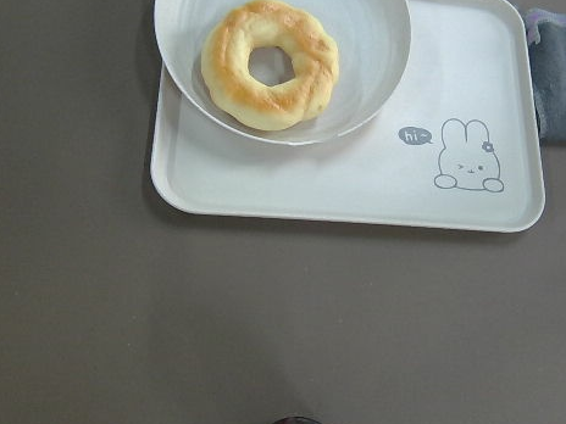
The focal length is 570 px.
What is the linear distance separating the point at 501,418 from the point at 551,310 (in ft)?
0.302

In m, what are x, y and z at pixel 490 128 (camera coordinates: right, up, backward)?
(0.174, 0.070, -0.463)

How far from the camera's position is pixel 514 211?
0.444 m

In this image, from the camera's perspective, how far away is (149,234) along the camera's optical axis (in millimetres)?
405

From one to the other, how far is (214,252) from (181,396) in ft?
0.318

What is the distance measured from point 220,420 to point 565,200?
0.320m

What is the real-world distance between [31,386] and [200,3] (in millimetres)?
300

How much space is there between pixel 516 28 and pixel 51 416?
471 mm

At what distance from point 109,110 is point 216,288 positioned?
0.154 metres

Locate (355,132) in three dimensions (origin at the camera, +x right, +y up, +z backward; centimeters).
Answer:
(5.8, 6.4, -44.6)

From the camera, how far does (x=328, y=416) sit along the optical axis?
387mm

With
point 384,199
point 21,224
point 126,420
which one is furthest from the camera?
point 384,199

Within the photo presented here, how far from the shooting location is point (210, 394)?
38.2 cm

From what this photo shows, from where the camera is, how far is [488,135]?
0.460 m

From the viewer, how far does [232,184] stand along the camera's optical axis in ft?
1.382

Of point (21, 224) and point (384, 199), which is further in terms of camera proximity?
point (384, 199)

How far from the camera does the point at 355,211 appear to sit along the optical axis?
1.402ft

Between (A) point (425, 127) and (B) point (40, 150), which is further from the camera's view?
(A) point (425, 127)

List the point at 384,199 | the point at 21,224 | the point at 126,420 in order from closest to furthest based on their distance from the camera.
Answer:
1. the point at 126,420
2. the point at 21,224
3. the point at 384,199

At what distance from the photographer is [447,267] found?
42.6 cm

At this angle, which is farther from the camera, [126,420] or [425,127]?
[425,127]

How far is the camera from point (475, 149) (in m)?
0.455

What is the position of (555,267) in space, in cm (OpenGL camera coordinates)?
(21.6, -4.4, -43.8)
